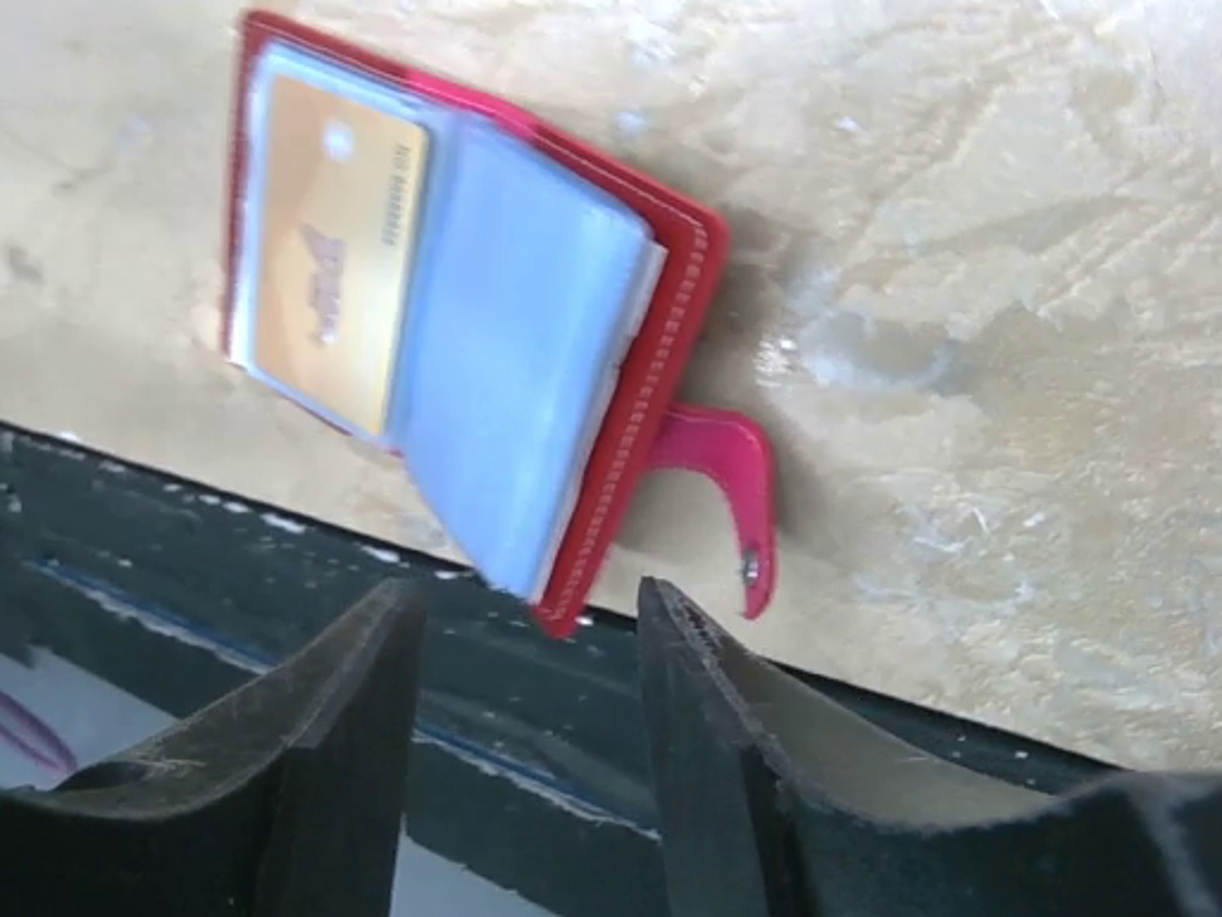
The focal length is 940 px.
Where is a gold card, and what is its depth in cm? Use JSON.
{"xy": [341, 158], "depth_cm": 23.6}
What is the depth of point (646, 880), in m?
0.272
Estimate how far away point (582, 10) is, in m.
0.200
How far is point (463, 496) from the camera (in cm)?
23.3
